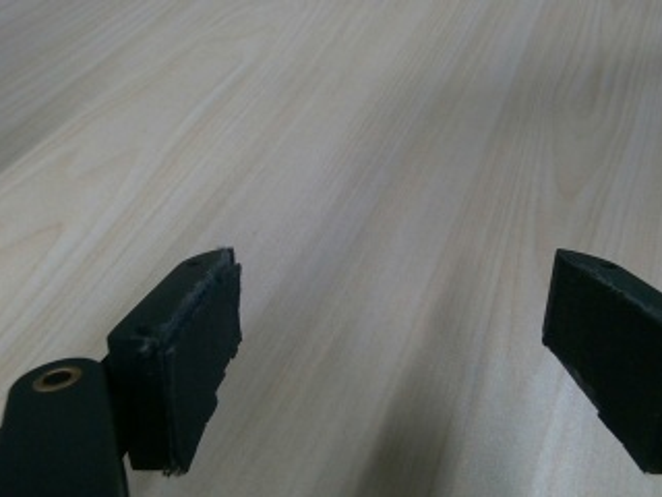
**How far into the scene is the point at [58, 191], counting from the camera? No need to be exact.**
Roughly 0.18 m.

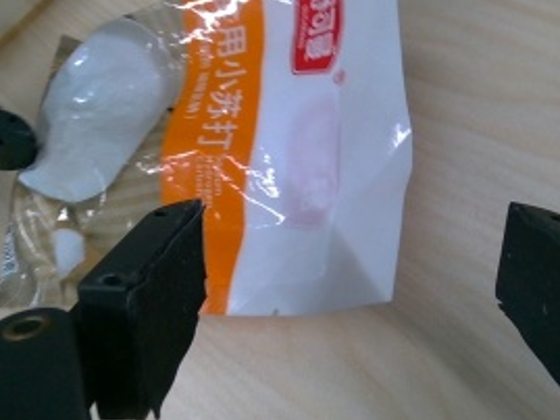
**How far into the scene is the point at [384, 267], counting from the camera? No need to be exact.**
Roughly 0.14 m.

